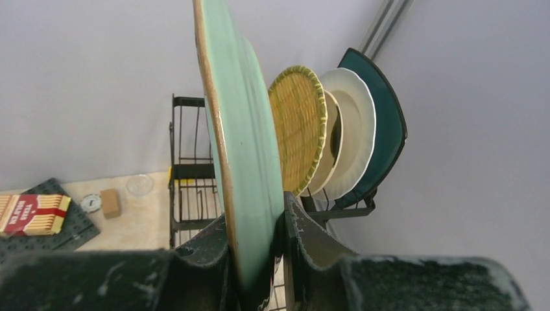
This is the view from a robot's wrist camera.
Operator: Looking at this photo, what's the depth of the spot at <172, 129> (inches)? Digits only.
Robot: 15.2
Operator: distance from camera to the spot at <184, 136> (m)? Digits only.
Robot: 0.554
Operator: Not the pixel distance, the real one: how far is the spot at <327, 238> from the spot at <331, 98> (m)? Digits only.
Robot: 0.292
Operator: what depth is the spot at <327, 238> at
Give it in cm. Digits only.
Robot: 8.4
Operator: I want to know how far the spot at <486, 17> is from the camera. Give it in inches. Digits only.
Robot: 13.5
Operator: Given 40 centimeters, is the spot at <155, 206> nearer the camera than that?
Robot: Nope.
